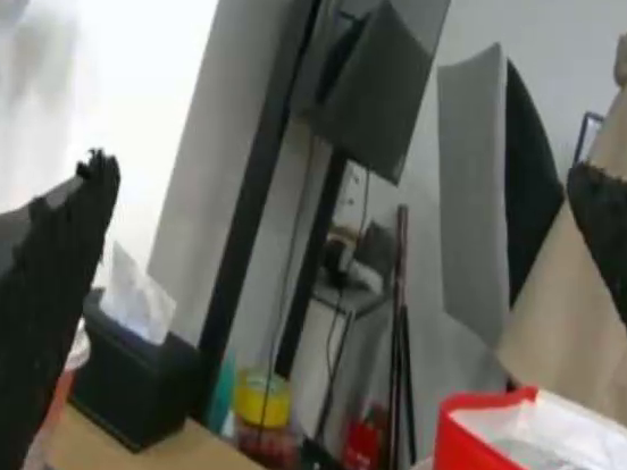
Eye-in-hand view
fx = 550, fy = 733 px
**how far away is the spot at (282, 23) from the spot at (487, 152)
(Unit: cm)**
Straight line: 78.8 cm.

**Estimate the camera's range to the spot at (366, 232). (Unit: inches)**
That's 101.5 in.

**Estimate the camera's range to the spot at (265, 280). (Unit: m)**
1.307 m from the camera.

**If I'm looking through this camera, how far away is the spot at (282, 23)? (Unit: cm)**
It's roughly 110.6 cm from the lens.

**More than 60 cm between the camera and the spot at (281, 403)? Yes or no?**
Yes

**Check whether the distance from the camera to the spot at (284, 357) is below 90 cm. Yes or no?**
No

